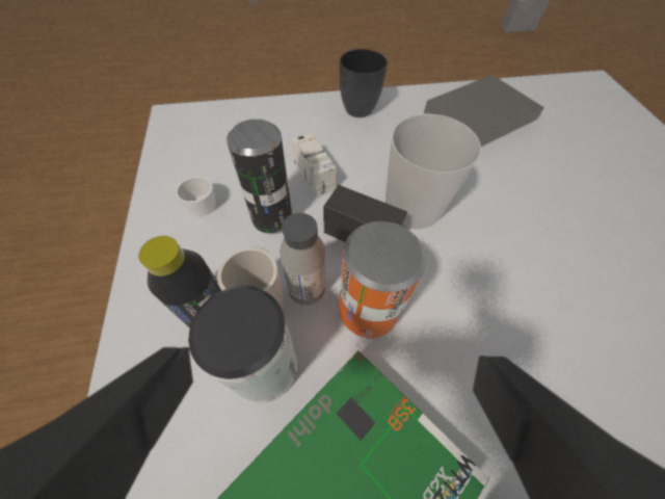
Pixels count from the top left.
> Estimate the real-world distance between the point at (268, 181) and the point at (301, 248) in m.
0.099
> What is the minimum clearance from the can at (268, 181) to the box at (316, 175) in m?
0.041
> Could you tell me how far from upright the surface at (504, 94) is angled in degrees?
90
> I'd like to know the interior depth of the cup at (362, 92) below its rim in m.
0.078
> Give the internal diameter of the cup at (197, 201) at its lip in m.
0.040
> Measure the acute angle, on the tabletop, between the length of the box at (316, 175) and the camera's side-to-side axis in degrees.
63
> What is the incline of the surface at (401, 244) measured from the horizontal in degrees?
0
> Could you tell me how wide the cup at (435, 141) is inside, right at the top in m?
0.093
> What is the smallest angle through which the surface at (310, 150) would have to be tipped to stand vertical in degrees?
90
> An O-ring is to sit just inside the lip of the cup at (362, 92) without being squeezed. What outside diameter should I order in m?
0.068
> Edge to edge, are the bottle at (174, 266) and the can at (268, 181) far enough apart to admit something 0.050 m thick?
Yes.
